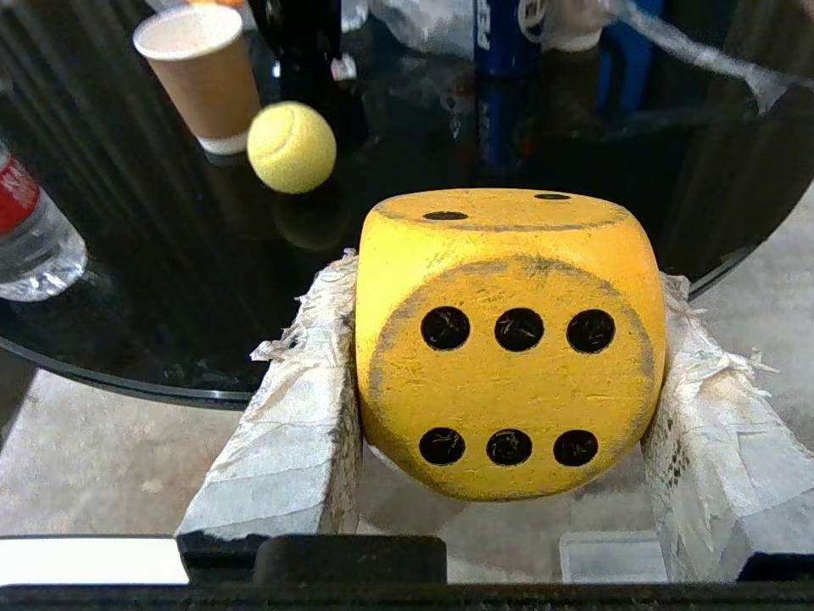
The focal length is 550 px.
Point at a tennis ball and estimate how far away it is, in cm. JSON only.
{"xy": [291, 138], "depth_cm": 39.0}
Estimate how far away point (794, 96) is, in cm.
48.2
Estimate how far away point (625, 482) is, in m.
0.71
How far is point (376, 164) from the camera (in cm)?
45.4
